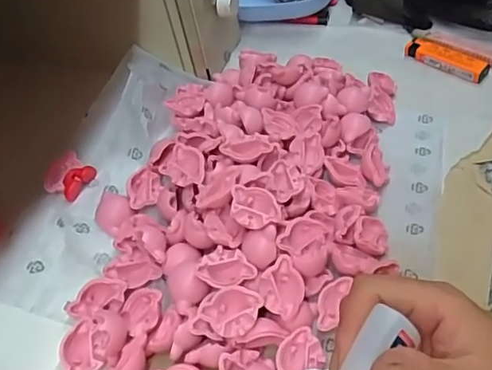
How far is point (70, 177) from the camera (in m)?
0.425
